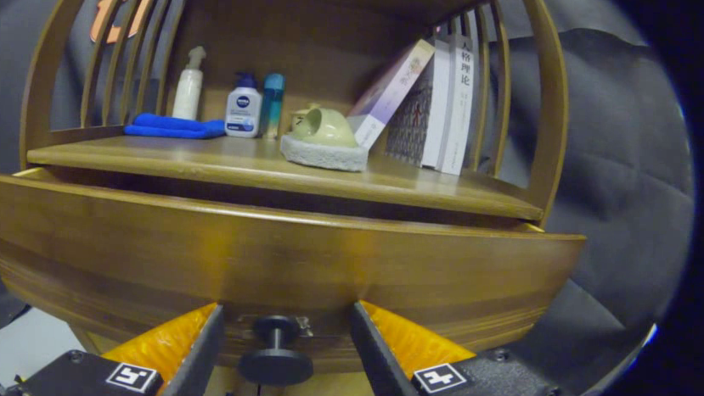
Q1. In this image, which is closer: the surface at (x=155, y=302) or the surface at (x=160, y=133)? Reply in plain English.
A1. In the comparison between the surface at (x=155, y=302) and the surface at (x=160, y=133), the closer to the camera is the surface at (x=155, y=302).

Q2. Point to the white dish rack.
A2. I can't answer that: there isn't a white dish rack in the photo.

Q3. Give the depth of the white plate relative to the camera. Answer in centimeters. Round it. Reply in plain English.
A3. I'd need a view that shows the white plate, and this one doesn't.

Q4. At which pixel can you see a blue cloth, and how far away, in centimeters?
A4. (x=174, y=126), 32 cm

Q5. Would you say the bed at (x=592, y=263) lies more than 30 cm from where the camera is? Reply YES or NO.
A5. The camera can't see the bed from here.

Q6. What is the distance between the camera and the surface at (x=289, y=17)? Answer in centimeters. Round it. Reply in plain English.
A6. The surface at (x=289, y=17) appears at a camera distance of 42 cm.

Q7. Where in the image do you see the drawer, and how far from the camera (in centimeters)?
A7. (x=269, y=264), 13 cm

